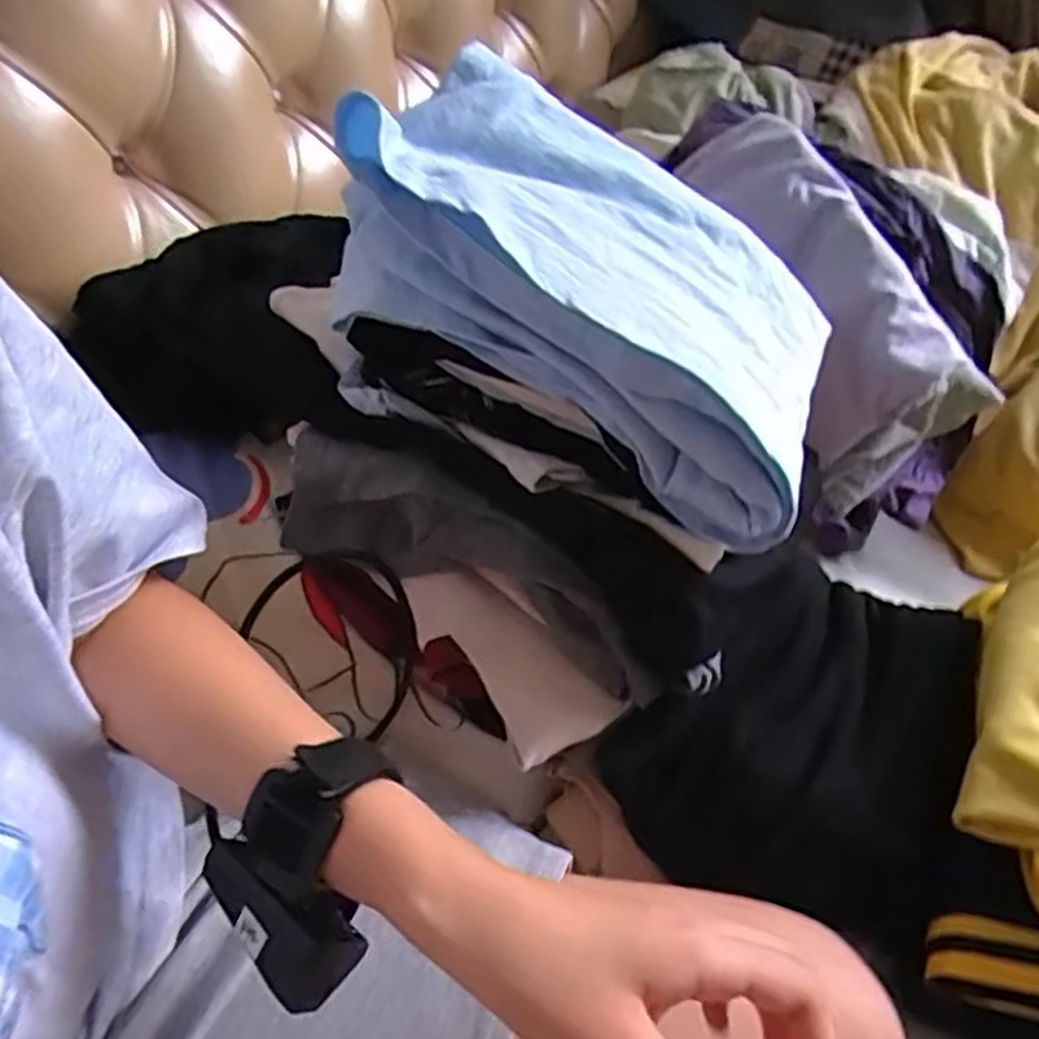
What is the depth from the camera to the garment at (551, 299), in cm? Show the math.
Edges: (335, 135), (809, 415)
Actual size parallel to the image plane ≈ 29.4 cm
Size in pixels = √((809 - 335)² + (415 - 135)²) = 551 px
Focal length ≈ 800 px
Distance = focal length × actual size / size in pixels = 800 × 29.4 / 551 = 42.7 cm
